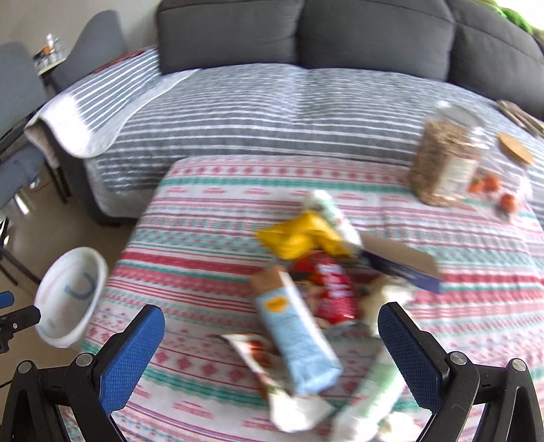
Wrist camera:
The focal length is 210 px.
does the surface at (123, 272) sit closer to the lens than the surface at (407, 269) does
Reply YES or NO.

NO

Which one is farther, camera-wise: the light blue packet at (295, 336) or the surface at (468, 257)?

the surface at (468, 257)

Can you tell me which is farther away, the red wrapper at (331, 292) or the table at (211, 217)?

the table

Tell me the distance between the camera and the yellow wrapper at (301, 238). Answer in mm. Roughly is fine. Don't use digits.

two hundred thirty-four millimetres

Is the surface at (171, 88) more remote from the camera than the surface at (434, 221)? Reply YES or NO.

YES

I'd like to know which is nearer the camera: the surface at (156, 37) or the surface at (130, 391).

the surface at (130, 391)

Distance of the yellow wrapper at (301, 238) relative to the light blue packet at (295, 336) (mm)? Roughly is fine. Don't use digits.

ninety-four millimetres

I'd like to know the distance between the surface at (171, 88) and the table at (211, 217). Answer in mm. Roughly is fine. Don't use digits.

five hundred sixty millimetres

